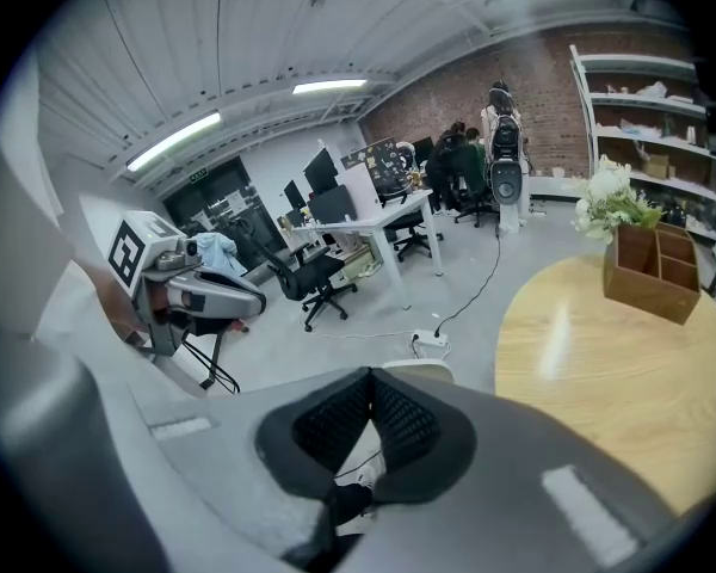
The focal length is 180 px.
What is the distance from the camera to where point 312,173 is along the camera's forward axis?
4.532ft

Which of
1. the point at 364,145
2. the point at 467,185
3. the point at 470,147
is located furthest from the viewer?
the point at 364,145

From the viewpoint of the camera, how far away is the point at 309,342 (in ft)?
5.168

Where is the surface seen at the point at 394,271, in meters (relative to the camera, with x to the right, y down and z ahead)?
(0.253, -0.104, 1.230)

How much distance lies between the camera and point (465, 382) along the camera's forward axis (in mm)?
782

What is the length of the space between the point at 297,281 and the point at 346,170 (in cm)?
91.0

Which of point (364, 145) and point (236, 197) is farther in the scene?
point (364, 145)

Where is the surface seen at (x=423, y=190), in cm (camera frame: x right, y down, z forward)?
(48.8, -73.0, 121.1)

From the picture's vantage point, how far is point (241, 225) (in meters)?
1.238

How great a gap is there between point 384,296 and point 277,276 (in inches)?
38.51

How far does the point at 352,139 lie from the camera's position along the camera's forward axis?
3.962m

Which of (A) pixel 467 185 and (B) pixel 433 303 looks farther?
(A) pixel 467 185

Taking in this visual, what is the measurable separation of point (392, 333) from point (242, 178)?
4305 millimetres

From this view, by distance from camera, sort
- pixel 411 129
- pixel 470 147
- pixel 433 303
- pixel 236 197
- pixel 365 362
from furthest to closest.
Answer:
pixel 236 197 → pixel 411 129 → pixel 470 147 → pixel 433 303 → pixel 365 362

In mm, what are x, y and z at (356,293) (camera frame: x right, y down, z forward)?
(-19, 70, 1907)

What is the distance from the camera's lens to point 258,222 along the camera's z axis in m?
3.701

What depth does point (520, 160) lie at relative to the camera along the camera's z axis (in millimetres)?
1179

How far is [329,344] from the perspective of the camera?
1.450m

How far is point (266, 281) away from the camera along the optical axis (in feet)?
12.161

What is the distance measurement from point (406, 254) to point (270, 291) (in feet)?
7.898

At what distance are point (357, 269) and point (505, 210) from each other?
6.069ft

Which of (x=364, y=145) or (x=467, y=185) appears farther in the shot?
(x=364, y=145)

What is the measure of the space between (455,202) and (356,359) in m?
2.710
